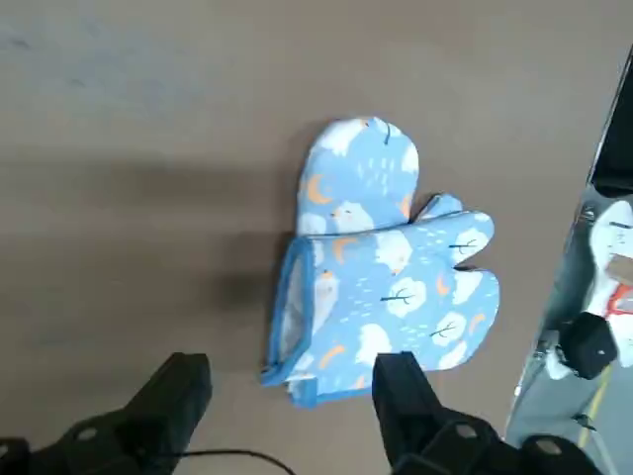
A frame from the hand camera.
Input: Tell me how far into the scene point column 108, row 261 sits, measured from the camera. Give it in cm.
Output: 27.0 centimetres from the camera.
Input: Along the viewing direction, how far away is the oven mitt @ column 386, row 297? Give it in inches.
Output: I'd say 12.8 inches.
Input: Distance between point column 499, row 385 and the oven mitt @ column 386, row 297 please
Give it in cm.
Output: 29.7 centimetres or so.
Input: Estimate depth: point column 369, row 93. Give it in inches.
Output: I'd estimate 12.3 inches.
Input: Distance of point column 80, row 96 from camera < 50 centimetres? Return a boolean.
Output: true
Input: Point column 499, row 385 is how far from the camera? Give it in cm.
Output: About 50.8 centimetres from the camera.
